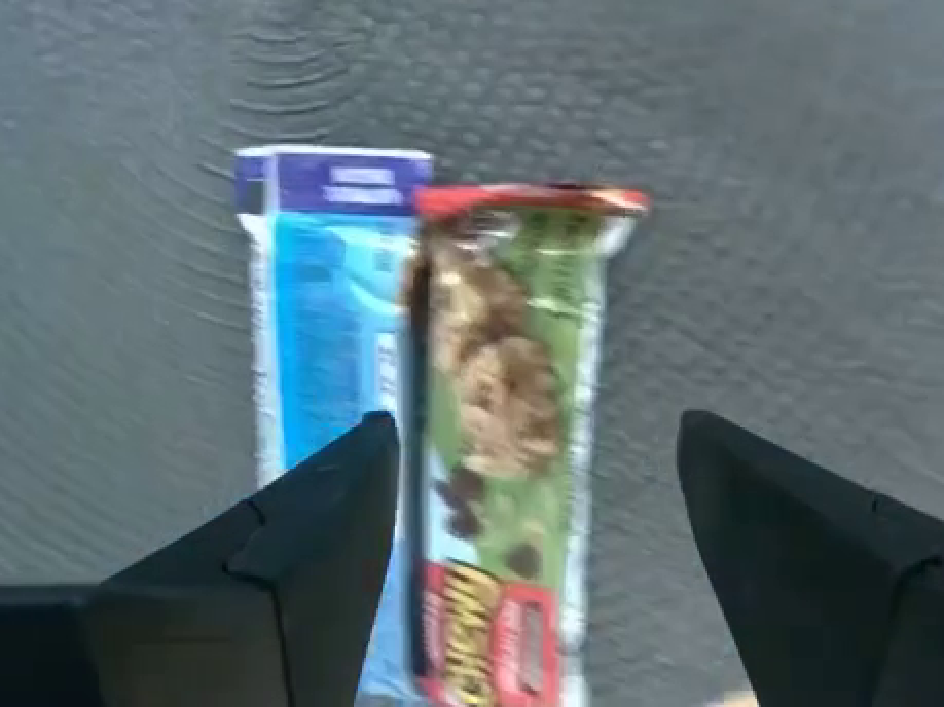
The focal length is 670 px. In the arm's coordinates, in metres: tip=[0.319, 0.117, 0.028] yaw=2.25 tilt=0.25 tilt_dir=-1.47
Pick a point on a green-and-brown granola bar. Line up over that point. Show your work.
Green-and-brown granola bar: at (515, 440)
Going straight down, the gripper lands at: (567, 411)
Error right in the picture ~ -0.010 m
Error up in the picture ~ -0.006 m
Picture right, in the arm's axes = (cos(yaw), sin(yaw)) = (cos(2.25), sin(2.25)) = (-0.628, 0.778)
Picture up, in the arm's axes = (-sin(yaw), cos(yaw)) = (-0.778, -0.628)
Move = error right * picture right + error up * picture up = -0.010 * (-0.628, 0.778) + (-0.006) * (-0.778, -0.628) = (0.011, -0.004) m
Target = tip + move = (0.319, 0.117) + (0.011, -0.004) = (0.330, 0.113) m
Distance to move = sqrt(0.011**2 + (-0.004)**2) = 0.012 m
Lined up before the move (within 0.02 m)? 0.012 < 0.02, so yes
